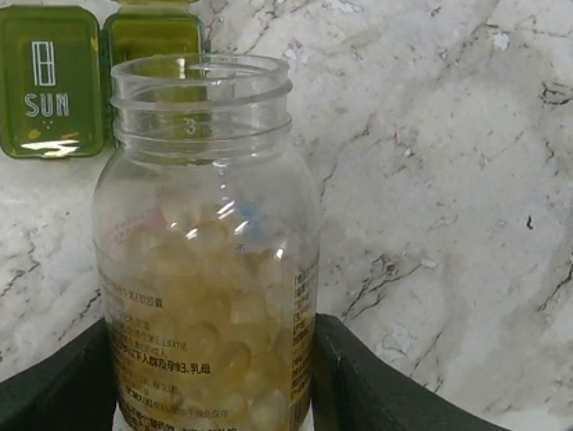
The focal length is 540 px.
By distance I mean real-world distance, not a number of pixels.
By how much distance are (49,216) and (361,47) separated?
11.8 centimetres

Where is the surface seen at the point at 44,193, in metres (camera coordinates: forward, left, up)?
(0.168, 0.077, 0.007)

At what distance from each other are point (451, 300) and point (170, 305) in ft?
0.433

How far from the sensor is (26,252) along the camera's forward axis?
6.58 inches

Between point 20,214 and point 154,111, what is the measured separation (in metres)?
0.095

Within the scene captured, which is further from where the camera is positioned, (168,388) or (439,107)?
(439,107)

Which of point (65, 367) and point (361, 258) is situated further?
point (361, 258)

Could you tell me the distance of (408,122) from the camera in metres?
0.197

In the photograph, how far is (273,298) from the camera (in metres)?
0.107

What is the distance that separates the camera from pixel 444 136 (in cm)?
20.0

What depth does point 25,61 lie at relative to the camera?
0.469 feet

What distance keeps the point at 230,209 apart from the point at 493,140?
13.8 cm

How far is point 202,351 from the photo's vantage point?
0.106 metres

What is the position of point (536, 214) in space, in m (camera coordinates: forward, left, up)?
(0.211, -0.093, 0.000)

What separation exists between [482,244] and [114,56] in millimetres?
143

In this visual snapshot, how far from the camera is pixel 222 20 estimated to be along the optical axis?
0.590 feet

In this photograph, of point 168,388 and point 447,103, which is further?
point 447,103

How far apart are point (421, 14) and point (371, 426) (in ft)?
0.513

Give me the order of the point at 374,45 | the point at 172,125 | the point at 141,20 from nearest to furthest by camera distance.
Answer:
the point at 172,125
the point at 141,20
the point at 374,45

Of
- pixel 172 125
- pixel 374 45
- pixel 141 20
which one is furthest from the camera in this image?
pixel 374 45

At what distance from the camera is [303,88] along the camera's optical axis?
18.7 centimetres

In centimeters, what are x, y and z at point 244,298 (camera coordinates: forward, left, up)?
(10.4, 0.8, -1.6)

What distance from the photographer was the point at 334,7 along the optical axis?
0.189m
